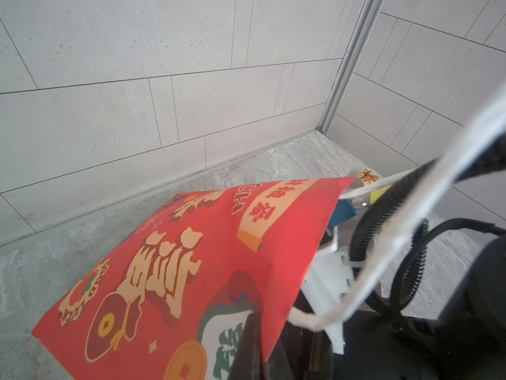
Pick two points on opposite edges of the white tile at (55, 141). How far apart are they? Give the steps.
Physical size ≈ 12.2 cm
Edge pixels: (45, 89), (62, 174)
Size in the image = √((62 - 45)² + (174 - 89)²) = 87 px
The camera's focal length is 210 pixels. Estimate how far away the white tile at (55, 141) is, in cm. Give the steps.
Distance from the camera = focal length · physical size / size in the image = 210 · 12.2 / 87 = 29.4 cm
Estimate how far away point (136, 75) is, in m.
0.333
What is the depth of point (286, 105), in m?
0.601
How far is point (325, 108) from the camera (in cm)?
75.4
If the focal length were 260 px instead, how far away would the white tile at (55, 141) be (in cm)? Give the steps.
Distance from the camera = focal length · physical size / size in the image = 260 · 12.2 / 87 = 36.5 cm
